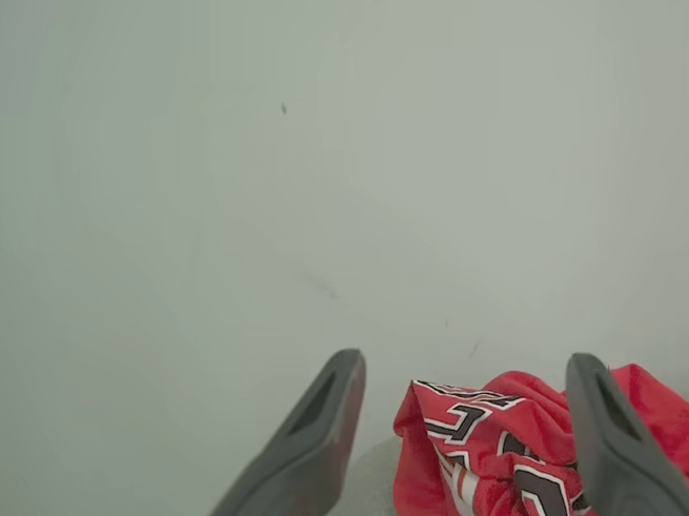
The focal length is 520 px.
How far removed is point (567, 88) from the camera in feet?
1.623

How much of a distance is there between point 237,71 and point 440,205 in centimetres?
20.8

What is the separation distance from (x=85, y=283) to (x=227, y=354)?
13.6 cm

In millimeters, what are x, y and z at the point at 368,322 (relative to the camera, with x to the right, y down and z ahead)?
(23, 67, 546)

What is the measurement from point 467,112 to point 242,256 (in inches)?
9.98

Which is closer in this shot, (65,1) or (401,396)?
(65,1)

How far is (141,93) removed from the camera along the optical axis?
494mm

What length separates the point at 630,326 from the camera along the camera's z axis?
55.3 centimetres

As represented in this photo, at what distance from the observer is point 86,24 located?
48.2 cm

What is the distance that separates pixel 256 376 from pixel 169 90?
0.272 metres

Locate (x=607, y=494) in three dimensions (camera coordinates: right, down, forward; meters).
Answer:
(0.041, 0.037, 0.071)

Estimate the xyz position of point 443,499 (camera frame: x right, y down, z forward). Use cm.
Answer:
(5.4, 14.2, 28.3)

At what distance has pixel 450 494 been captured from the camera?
0.908 ft

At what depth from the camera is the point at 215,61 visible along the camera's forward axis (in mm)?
489

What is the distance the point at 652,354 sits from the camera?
561 mm

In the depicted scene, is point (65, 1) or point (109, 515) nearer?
point (65, 1)

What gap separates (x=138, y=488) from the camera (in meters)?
0.580

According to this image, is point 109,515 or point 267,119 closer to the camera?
point 267,119

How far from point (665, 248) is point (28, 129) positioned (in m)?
0.617

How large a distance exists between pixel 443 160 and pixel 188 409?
0.361 m

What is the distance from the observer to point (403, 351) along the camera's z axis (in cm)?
55.4
